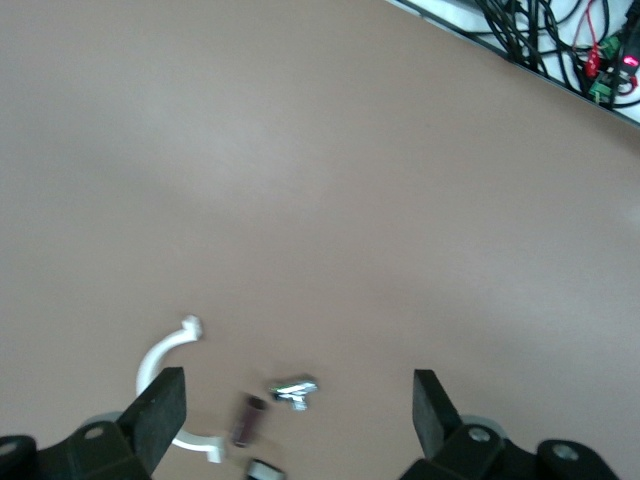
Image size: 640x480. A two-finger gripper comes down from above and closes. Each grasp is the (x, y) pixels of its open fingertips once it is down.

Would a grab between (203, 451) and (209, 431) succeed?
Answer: Yes

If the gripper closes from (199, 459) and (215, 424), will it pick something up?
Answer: Yes

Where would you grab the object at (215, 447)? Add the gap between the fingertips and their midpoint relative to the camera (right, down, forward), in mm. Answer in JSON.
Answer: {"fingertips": [[201, 453], [210, 429]], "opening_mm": 37, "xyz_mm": [-163, 274, 536]}

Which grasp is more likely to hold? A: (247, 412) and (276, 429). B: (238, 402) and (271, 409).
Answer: B

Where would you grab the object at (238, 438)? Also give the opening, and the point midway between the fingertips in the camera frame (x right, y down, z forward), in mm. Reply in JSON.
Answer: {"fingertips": [[234, 411], [264, 426]], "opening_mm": 46, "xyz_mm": [-101, 240, 529]}

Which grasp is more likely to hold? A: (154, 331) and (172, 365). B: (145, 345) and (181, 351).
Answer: A

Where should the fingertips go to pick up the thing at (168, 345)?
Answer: [[156, 336], [173, 356]]

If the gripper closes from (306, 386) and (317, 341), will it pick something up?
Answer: No

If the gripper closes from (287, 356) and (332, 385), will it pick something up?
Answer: No

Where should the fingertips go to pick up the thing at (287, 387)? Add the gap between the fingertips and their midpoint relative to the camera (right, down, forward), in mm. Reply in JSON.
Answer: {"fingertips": [[285, 406], [302, 369]], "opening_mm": 58, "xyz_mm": [-40, 195, 524]}

